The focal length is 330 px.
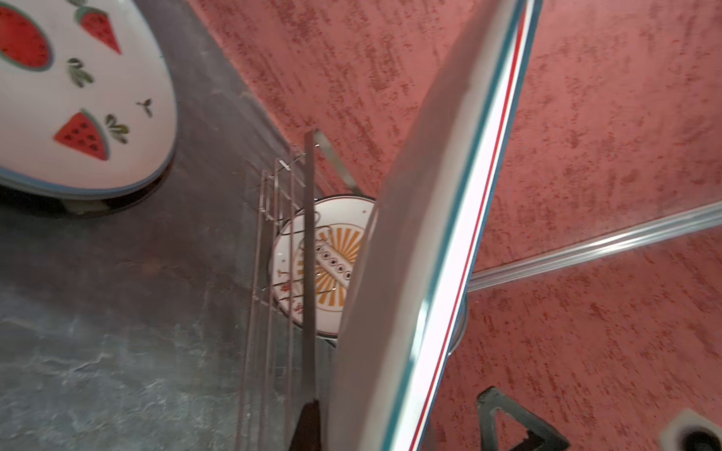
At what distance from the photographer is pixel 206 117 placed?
1.296ft

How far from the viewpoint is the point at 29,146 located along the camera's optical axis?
0.18 m

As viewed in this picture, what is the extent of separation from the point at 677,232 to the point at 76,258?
1.12 meters

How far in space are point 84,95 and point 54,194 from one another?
0.09 m

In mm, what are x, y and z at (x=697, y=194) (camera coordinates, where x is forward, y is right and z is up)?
(806, 725, 62)

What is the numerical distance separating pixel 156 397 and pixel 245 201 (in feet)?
0.78

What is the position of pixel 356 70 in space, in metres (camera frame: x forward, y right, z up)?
(0.542, -0.010, 0.231)

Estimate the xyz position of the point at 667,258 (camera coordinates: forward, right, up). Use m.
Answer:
(0.841, 0.695, -0.070)

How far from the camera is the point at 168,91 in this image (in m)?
0.29

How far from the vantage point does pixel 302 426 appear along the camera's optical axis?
0.08m

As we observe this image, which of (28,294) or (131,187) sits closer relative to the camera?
(28,294)

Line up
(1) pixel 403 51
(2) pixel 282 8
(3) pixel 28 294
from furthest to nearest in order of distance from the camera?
1. (1) pixel 403 51
2. (2) pixel 282 8
3. (3) pixel 28 294

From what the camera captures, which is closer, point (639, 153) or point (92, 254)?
point (92, 254)

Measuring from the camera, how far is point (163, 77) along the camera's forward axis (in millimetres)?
289

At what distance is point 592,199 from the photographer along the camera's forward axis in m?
0.80

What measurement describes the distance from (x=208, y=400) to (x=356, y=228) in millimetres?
241

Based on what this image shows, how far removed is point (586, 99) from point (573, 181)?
0.19m

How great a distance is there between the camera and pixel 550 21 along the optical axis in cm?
51.2

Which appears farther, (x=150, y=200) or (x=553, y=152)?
(x=553, y=152)

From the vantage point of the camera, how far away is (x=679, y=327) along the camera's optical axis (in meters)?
0.76

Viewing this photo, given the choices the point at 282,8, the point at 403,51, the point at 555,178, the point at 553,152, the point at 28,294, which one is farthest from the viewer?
the point at 555,178

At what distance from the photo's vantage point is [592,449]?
0.70 metres

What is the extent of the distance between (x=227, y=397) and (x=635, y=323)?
0.88m
